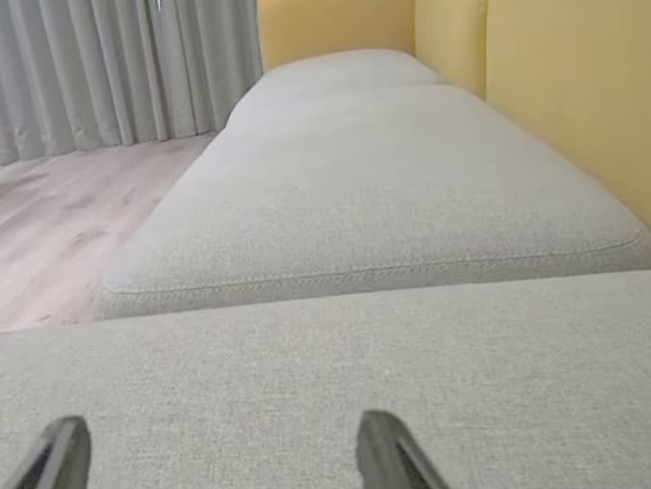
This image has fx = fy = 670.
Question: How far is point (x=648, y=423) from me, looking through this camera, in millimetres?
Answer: 291

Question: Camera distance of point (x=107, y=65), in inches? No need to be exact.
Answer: 144

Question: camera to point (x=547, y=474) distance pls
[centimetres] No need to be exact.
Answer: 26

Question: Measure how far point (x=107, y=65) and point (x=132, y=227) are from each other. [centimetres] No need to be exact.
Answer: 184

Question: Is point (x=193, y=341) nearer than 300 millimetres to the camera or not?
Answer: Nope.

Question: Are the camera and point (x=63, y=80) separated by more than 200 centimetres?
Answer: Yep.

